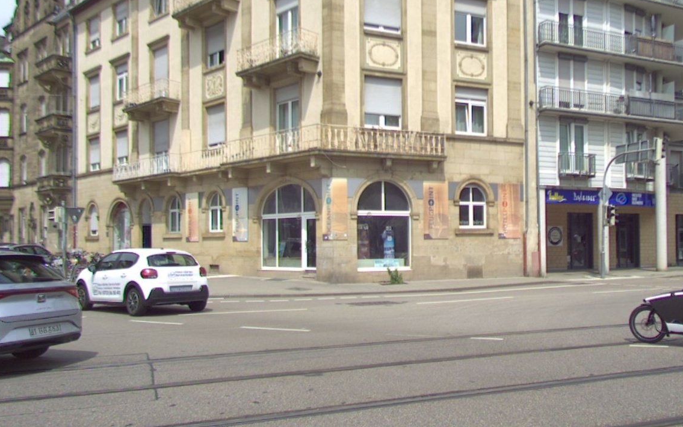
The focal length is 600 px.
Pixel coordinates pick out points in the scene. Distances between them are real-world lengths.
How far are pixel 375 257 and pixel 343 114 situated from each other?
7.50m

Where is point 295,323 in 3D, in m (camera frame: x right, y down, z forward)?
(-0.83, 1.99, 11.26)

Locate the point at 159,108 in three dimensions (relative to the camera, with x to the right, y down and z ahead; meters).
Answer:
(-8.70, -4.89, 30.19)

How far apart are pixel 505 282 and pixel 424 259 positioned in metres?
3.20

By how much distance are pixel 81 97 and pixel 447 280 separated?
87.4 feet

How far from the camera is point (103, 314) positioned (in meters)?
7.47

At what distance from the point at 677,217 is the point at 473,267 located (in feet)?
58.2

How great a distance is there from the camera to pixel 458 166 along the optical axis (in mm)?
23691

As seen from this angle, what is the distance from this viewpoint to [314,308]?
583 inches

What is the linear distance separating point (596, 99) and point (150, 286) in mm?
21595

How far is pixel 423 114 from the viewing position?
23.3m

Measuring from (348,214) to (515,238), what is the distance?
24.4 feet

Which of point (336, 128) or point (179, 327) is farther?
point (336, 128)

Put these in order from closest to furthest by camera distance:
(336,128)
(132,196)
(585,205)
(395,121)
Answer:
(336,128) → (395,121) → (585,205) → (132,196)

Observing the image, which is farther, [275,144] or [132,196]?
[132,196]

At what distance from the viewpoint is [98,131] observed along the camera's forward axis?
120ft

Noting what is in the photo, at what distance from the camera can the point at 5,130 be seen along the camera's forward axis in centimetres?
4724

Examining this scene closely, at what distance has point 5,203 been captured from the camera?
46772 millimetres

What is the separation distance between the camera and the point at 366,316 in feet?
40.0

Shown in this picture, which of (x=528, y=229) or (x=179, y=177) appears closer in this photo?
(x=528, y=229)

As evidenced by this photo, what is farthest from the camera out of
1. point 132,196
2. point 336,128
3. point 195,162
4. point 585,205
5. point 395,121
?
point 132,196

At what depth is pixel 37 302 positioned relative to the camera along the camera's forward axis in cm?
674

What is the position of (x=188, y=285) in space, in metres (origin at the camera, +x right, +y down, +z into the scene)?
(-3.23, 1.50, 13.22)
